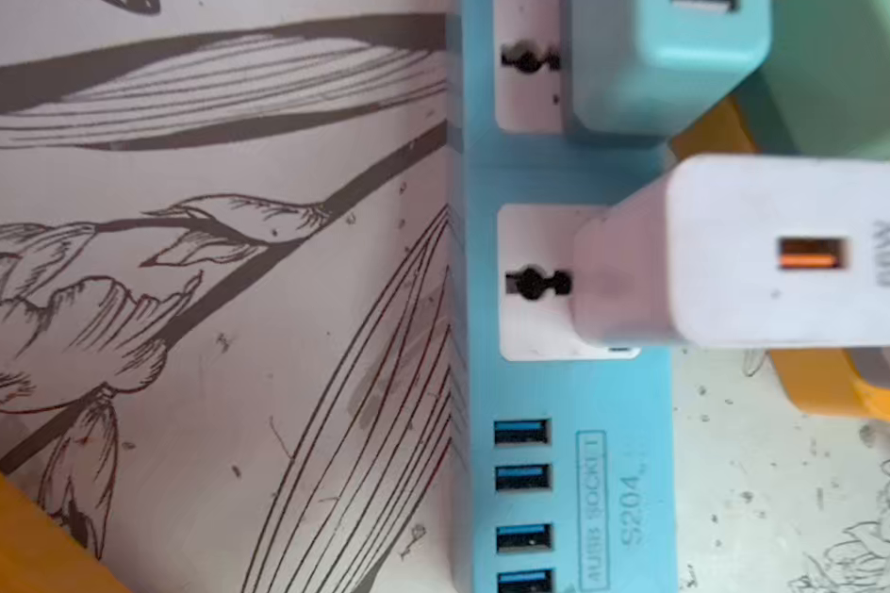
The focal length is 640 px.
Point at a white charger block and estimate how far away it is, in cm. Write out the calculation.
Position in the image: (765, 250)
Edge pixels: (761, 156), (761, 347)
Span in pixels = 347 - 156 = 191 px
Physical span ≈ 2.9 cm
Depth = focal length * physical span / span in pixels = 640 * 2.9 / 191 = 9.7 cm
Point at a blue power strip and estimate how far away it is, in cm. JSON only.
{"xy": [563, 493], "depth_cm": 14.4}
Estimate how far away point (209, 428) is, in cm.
15.9
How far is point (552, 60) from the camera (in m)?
0.15
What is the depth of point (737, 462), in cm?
18.4
